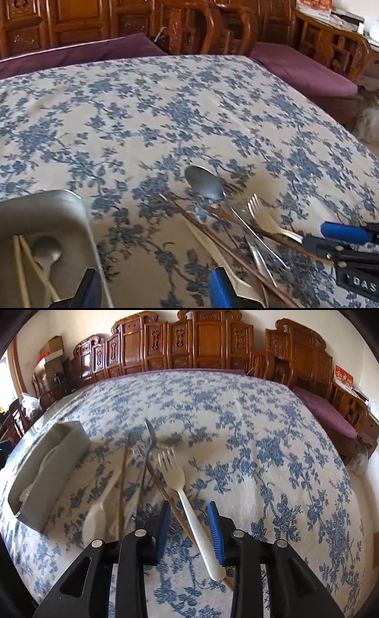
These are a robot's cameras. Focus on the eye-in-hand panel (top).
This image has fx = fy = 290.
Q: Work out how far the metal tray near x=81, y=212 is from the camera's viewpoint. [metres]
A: 0.241 metres
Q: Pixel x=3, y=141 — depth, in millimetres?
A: 375 millimetres
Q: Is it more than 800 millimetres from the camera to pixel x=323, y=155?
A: nope
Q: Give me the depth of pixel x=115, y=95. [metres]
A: 0.514 metres
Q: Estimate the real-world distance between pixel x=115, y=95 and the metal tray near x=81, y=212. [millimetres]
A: 318 millimetres
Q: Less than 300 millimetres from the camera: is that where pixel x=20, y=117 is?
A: nope
